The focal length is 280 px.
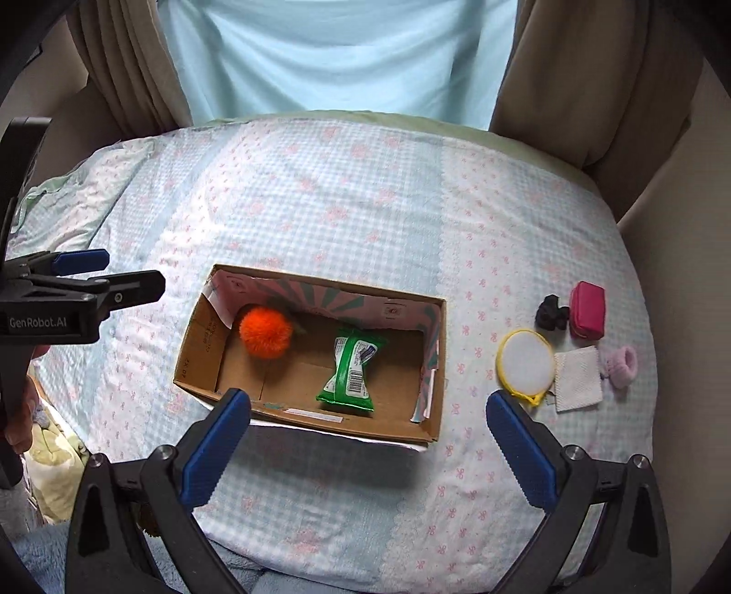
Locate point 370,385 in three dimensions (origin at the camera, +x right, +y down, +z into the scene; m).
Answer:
(0.006, 0.101, 0.380)

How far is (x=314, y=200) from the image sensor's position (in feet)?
1.720

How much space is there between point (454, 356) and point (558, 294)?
0.249 m

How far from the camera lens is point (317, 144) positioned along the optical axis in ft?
1.974

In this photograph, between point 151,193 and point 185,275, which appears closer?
point 185,275

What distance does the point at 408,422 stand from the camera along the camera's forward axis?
13.84 inches

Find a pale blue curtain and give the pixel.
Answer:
(338, 55)

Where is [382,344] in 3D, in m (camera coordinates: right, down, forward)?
(0.023, 0.043, 0.384)

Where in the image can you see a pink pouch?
[588,310]

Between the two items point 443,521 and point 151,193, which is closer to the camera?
point 443,521

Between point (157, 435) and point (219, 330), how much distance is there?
227 millimetres

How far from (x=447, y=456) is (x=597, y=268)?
0.506 m

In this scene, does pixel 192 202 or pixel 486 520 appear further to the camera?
pixel 192 202

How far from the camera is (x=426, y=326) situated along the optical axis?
0.388m

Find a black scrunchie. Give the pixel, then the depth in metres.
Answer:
[552,312], 0.379 metres

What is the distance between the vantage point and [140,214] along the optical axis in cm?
54.5

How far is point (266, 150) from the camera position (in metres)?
0.605

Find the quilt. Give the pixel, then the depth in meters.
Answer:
(347, 206), 0.515 meters

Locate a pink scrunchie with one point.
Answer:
(622, 361)

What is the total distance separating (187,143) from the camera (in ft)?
2.152

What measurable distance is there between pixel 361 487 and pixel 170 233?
24.90 inches

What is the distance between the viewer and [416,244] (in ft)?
1.578

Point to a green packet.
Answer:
(352,373)
